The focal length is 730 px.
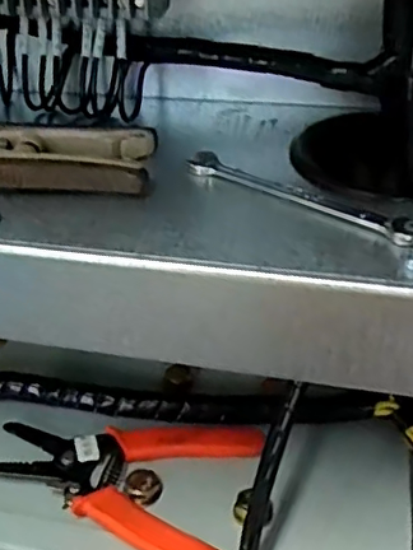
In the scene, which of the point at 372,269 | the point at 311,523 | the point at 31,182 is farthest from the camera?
the point at 311,523

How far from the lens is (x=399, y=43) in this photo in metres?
0.320

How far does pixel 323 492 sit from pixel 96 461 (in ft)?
0.411

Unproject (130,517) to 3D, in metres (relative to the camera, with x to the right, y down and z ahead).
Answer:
(-0.039, 0.124, 0.373)

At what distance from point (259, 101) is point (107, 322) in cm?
16.7

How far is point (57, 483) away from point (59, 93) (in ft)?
0.697

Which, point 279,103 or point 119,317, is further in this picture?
point 279,103

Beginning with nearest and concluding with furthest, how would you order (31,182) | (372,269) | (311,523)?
1. (372,269)
2. (31,182)
3. (311,523)

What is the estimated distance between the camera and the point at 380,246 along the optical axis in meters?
0.285

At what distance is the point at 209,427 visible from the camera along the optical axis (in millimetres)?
427

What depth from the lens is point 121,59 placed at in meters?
0.362

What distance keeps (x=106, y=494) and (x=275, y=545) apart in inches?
3.53

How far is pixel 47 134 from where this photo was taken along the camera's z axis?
33.9 centimetres

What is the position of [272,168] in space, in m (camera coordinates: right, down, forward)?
(0.030, -0.049, 0.334)

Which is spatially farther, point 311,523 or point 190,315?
point 311,523

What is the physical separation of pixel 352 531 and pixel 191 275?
179 millimetres

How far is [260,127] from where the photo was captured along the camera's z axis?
1.220 ft

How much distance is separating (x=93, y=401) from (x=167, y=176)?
17.2 cm

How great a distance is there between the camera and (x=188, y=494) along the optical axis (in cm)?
40.2

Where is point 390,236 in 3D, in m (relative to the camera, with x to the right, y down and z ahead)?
(0.071, -0.015, 0.289)

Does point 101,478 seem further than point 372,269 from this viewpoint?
Yes

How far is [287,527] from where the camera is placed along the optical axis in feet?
1.251

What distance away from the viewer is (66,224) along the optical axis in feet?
0.996
